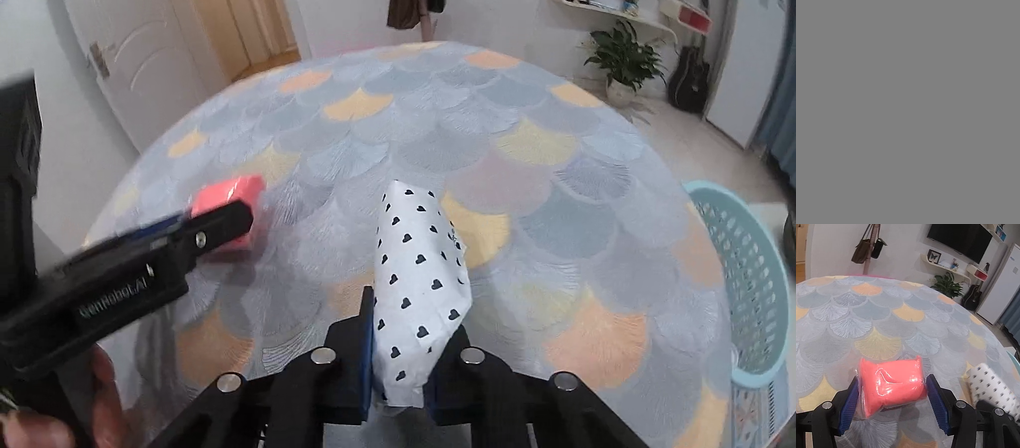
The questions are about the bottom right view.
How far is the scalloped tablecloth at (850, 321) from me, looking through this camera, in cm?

It's 17.6 centimeters away.

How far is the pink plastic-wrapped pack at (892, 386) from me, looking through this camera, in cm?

It's 10.3 centimeters away.

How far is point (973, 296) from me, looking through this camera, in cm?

It's 229.6 centimeters away.

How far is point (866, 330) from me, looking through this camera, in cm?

It's 17.5 centimeters away.

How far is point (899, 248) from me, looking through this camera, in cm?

It's 138.3 centimeters away.

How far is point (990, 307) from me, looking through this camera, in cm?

It's 226.5 centimeters away.

